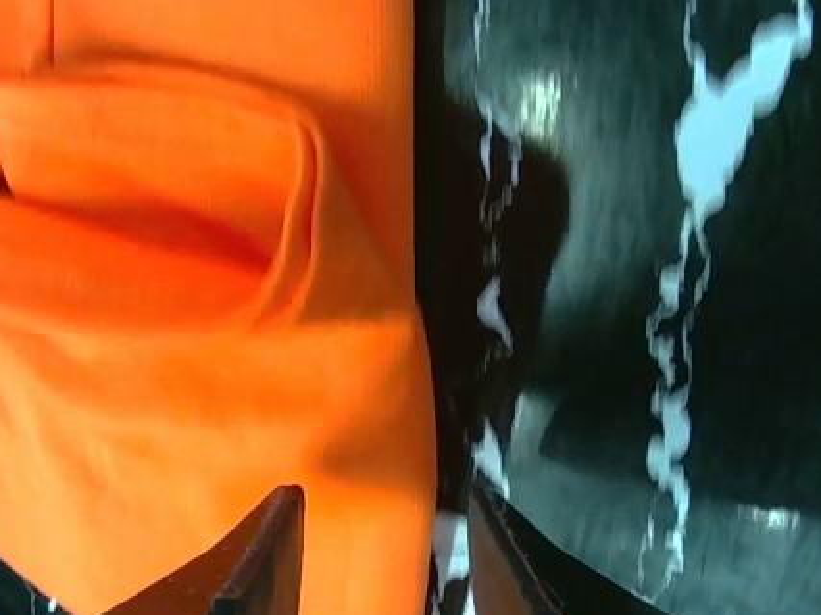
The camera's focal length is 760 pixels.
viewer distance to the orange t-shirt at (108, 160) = 15.3 centimeters
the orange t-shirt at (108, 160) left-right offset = left by 5.6 centimeters
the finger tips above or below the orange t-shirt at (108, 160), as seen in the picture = below
